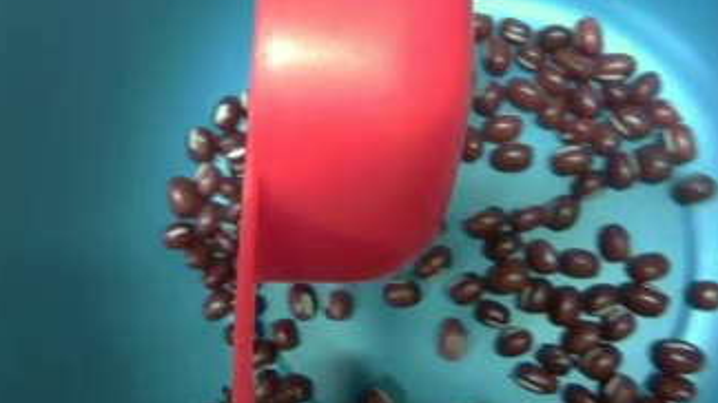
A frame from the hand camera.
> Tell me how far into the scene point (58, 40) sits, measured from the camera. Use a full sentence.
The z-distance from the camera to point (58, 40) is 5.0 in.
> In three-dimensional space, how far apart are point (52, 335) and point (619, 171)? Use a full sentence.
The distance separating point (52, 335) and point (619, 171) is roughly 4.5 in.
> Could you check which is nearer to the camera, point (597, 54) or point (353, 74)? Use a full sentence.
Looking at point (597, 54) and point (353, 74), what sits nearer the lens is point (353, 74).
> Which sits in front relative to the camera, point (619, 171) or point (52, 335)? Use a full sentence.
Of point (619, 171) and point (52, 335), the lower depth value goes to point (52, 335).
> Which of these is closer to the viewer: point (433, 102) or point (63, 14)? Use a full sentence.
Weighing point (433, 102) against point (63, 14) for camera distance, the nearer is point (433, 102).
